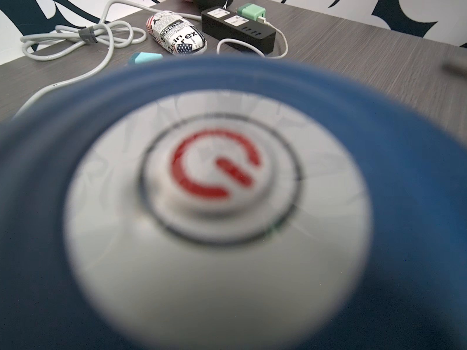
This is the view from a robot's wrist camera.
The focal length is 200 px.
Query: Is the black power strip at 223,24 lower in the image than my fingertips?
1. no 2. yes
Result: 1.
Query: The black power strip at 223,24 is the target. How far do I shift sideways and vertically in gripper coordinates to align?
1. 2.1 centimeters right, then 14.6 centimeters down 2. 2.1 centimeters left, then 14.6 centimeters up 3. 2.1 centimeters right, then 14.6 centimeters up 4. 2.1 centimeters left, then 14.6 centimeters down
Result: 3.
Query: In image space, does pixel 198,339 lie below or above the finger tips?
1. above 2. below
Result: 2.
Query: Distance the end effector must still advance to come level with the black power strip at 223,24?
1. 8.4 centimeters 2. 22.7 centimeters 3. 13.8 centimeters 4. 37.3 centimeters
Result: 4.
